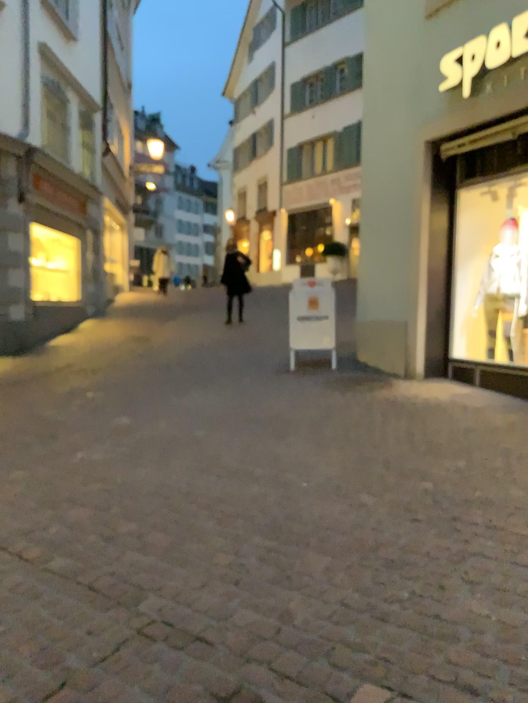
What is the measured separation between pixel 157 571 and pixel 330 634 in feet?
2.80

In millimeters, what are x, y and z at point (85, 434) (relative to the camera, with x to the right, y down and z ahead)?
(-1385, 704, 4629)

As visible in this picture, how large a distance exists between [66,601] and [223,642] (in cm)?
72

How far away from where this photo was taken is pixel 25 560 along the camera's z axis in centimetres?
272

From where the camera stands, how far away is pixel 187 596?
2316mm

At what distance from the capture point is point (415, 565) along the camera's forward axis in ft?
8.02

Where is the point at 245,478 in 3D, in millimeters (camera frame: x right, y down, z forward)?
(-109, 807, 3570)

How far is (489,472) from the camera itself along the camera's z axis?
3.43 meters

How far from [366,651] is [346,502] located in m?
1.20

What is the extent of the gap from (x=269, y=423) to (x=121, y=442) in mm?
1137

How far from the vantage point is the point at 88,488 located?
3.55m

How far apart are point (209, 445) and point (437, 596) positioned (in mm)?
2286

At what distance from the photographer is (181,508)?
318 cm

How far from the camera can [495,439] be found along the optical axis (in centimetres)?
402

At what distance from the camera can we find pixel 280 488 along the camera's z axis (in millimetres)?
3355

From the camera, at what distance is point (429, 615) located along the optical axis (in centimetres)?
209

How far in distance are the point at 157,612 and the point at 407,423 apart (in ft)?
9.18

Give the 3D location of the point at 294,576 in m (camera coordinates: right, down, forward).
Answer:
(0.13, 0.95, 2.41)
